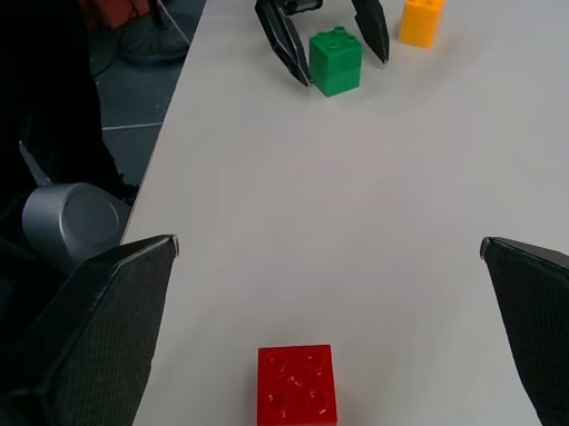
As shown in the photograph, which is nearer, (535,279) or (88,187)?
(535,279)

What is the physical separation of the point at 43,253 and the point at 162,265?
355 mm

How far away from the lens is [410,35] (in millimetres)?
363

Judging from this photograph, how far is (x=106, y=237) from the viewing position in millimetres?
426

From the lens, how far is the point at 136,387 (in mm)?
78

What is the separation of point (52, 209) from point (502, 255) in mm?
399

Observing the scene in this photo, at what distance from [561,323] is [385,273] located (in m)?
0.16

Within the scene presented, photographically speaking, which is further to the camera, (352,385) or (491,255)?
(352,385)

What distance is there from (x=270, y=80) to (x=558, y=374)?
312mm

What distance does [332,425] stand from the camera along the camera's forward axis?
160mm

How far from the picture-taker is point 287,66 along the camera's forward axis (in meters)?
0.33

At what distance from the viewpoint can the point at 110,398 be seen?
6.7 centimetres

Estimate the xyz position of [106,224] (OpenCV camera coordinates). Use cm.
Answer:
(-17.2, 1.1, 43.2)

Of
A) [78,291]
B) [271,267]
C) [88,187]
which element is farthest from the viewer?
[88,187]

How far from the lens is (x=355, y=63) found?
319mm

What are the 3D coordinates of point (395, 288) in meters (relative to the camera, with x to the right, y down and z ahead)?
(0.057, 0.038, 0.221)

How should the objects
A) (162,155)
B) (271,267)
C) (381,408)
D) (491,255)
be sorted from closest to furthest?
(491,255), (381,408), (271,267), (162,155)

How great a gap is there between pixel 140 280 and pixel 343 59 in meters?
0.27

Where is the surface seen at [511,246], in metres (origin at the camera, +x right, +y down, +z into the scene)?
(0.047, 0.007, 0.088)

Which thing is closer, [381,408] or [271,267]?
[381,408]

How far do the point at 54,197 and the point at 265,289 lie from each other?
0.27 meters

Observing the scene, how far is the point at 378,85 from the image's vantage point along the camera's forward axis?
0.34 metres

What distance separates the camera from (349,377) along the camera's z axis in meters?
0.20
